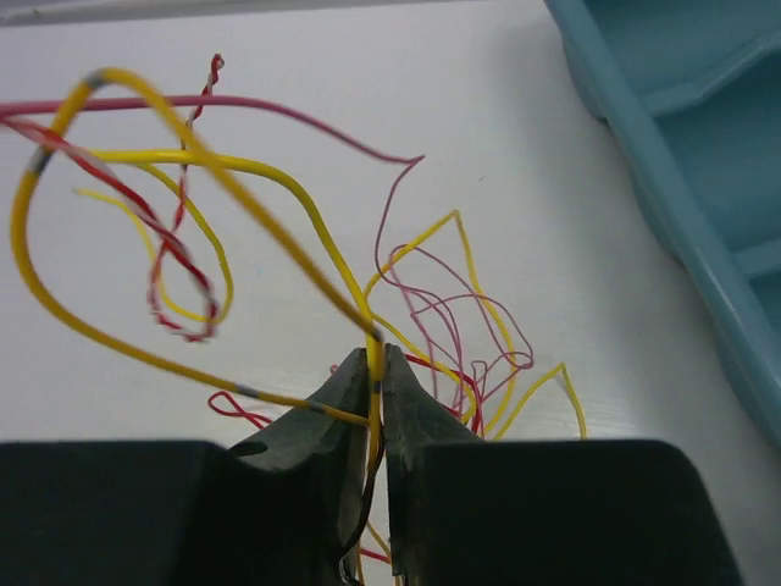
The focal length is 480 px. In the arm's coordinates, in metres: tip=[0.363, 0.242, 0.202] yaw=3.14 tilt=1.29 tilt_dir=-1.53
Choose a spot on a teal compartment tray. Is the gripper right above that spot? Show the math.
Teal compartment tray: pixel (701, 176)
Where the gripper would land: (435, 437)
Error right in the image ≈ 0.190 m
Error up in the image ≈ 0.158 m
Image right, in the arm's axes = (cos(yaw), sin(yaw)) = (cos(3.14), sin(3.14)) = (-1.000, 0.002)
Image up, in the arm's axes = (-sin(yaw), cos(yaw)) = (-0.002, -1.000)
Move = error right * image right + error up * image up = 0.190 * (-1.000, 0.002) + 0.158 * (-0.002, -1.000) = (-0.190, -0.158) m
Target = tip + move = (0.363, 0.242) + (-0.190, -0.158) = (0.173, 0.084) m
Distance to move = sqrt((-0.190)^2 + (-0.158)^2) = 0.247 m
Lined up (within 0.02 m)? 0.247 >= 0.02, so no
